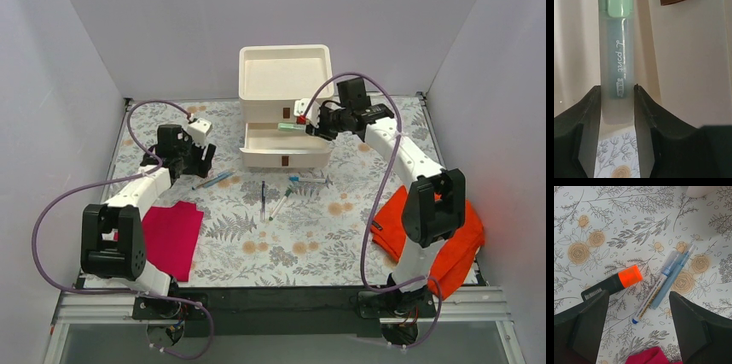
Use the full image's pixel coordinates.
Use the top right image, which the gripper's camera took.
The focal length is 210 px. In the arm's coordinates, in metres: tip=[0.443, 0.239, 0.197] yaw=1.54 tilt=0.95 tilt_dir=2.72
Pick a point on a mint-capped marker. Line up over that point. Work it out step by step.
Mint-capped marker: at (615, 30)
Spot straight below the gripper: (617, 89)
Gap right in the picture ≈ -0.008 m
Gap up in the picture ≈ 0.041 m
Picture right, in the arm's axes = (cos(yaw), sin(yaw)) = (cos(1.54), sin(1.54)) = (0.031, 1.000)
Picture up, in the arm's axes = (-sin(yaw), cos(yaw)) = (-1.000, 0.031)
Move = gap right × picture right + gap up × picture up = -0.008 × (0.031, 1.000) + 0.041 × (-1.000, 0.031) = (-0.041, -0.007) m
Target = tip + move = (0.443, 0.239) + (-0.041, -0.007) = (0.402, 0.232) m
Distance to move = √((-0.041)² + (-0.007)²) = 0.042 m
Already lined up (within 0.02 m)? 0.042 ≥ 0.02, so no
